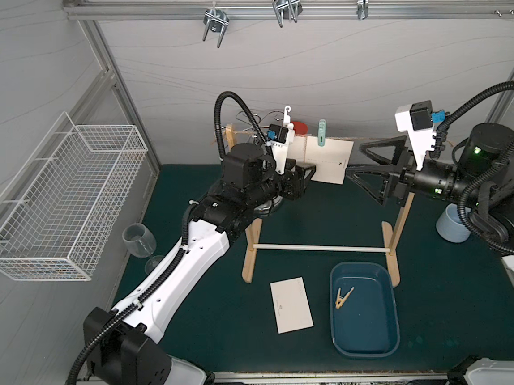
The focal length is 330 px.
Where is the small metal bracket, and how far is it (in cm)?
(363, 11), 79.6 cm
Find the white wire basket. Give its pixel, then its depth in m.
(74, 191), 0.736 m
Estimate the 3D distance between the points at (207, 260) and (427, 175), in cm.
35.7
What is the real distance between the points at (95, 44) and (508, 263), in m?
1.058
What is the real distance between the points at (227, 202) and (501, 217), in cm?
40.8
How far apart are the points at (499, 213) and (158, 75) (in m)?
0.942
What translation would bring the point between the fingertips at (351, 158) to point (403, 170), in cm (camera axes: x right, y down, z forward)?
6.4, 2.5, -7.3
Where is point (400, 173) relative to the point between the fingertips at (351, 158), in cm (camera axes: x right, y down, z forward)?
5.5, 3.1, -8.4
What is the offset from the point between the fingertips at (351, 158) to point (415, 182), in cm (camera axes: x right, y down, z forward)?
8.8, 4.3, -5.3
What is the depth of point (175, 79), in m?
0.991
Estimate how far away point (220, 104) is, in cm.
52.6
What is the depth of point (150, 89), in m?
1.004
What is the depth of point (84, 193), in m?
0.739
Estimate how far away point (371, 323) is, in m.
0.858
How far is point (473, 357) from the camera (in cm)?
68.7
